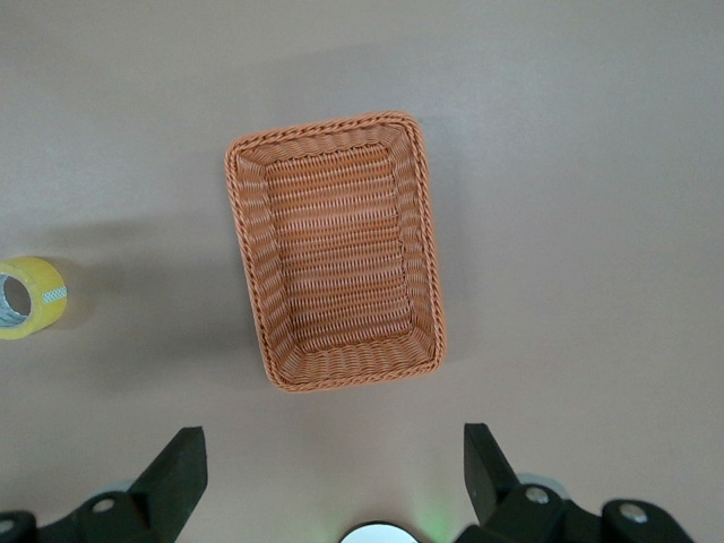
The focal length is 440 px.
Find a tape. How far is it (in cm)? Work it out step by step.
Pixel: (28, 295)
Endpoints: (33, 257), (33, 333)
Apparent span = 333 − 257 = 76 px
Actual span ≈ 10.5 cm
Depth = focal length × actual span / apparent span = 440 × 10.5 / 76 = 60.8 cm
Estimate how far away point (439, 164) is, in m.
0.585
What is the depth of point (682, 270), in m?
0.607
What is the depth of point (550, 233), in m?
0.600
